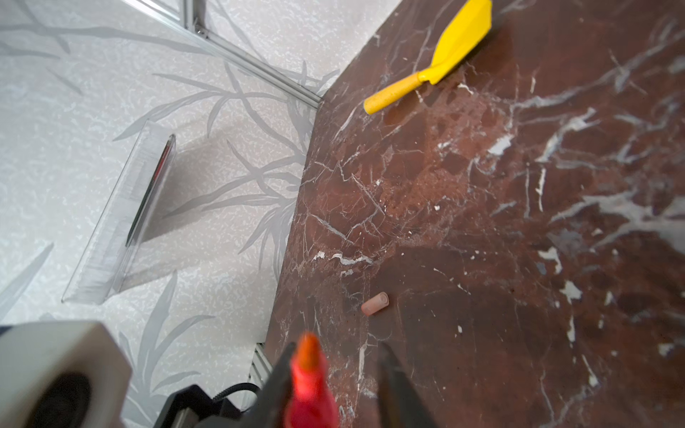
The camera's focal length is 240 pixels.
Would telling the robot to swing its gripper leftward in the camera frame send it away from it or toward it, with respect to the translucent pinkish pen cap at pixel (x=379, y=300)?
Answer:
away from it
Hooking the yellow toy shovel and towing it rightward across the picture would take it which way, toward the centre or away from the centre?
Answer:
away from the centre
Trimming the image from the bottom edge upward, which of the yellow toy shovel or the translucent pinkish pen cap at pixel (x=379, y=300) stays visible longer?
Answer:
the yellow toy shovel
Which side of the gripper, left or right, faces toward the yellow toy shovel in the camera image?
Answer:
right
